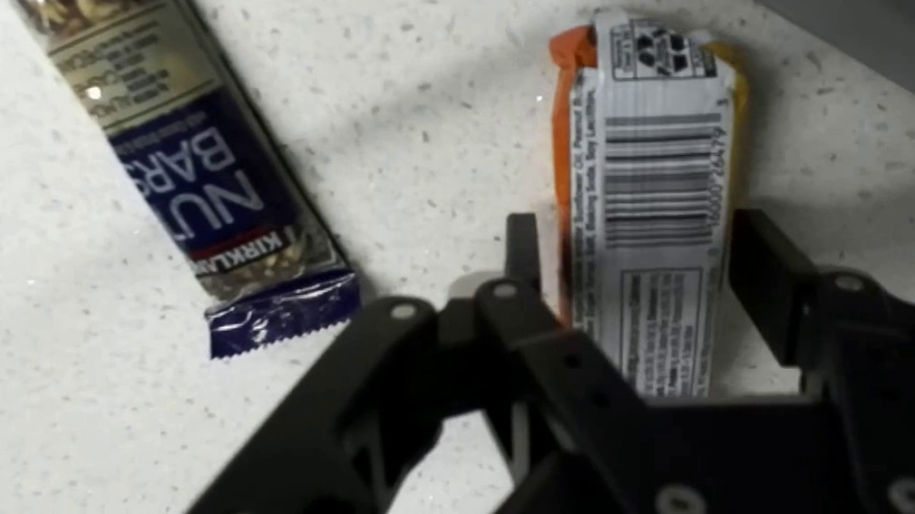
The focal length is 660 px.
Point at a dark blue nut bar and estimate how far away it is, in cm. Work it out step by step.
Pixel: (175, 125)
Edge pixels: (93, 119), (216, 42)
Span in the image = √((216 - 93)² + (119 - 42)²) = 145 px
True span ≈ 3.4 cm
Distance = focal length × true span / span in the image = 660 × 3.4 / 145 = 15.5 cm
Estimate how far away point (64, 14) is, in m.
0.15
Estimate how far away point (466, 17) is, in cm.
16.2
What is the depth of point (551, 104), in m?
0.17
